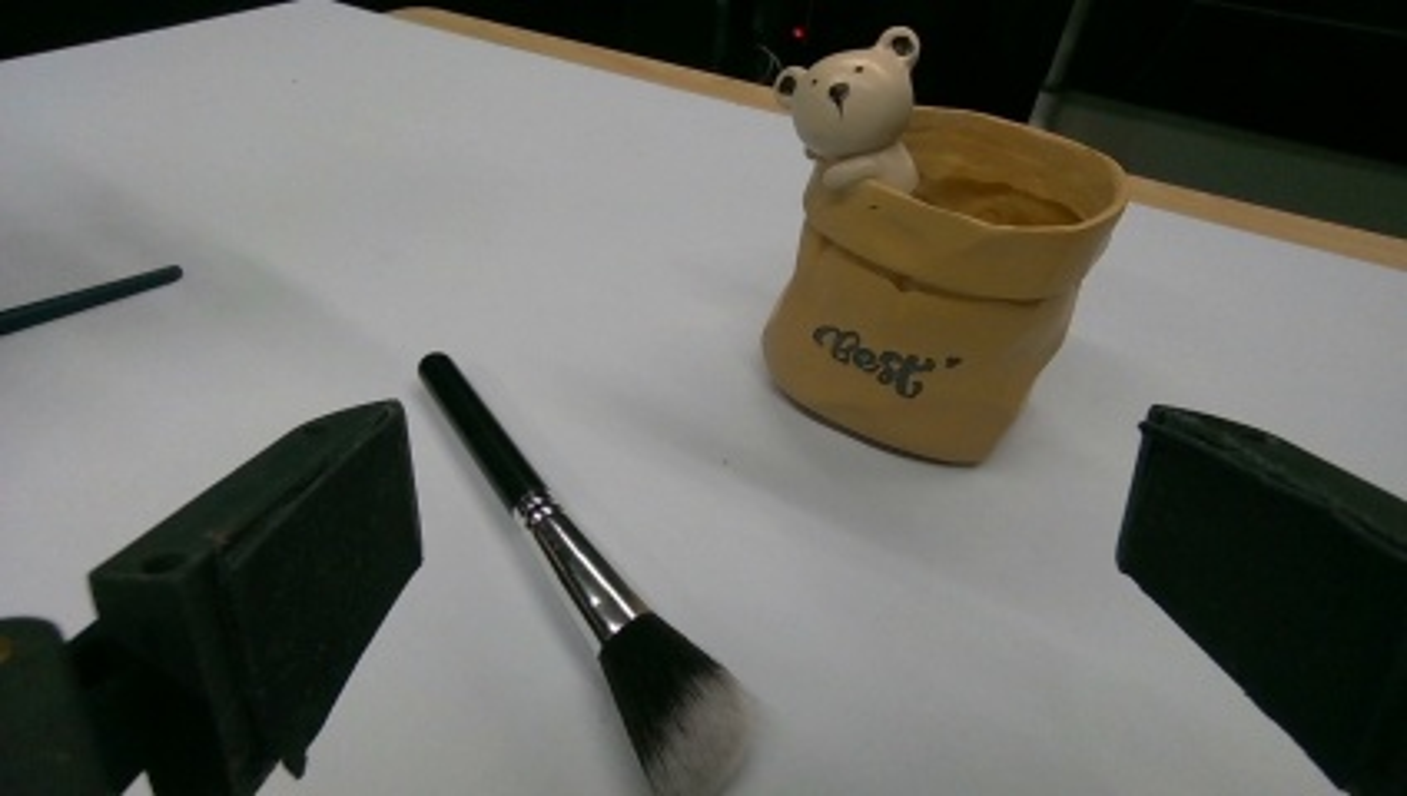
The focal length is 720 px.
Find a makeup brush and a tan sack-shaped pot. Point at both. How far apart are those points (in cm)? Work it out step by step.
Makeup brush: at (572, 562), depth ~ 16.7 cm
Tan sack-shaped pot: at (937, 313), depth ~ 17.4 cm
Difference across the image ~ 10.5 cm
Depth difference = 17.4 - 16.7 = 0.7 cm
Total distance = sqrt(difference across the image**2 + depth difference**2) = sqrt(10.5**2 + 0.7**2) = 10.5 cm
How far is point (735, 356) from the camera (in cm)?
24.5
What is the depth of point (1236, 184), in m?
1.405
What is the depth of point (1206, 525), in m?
0.078
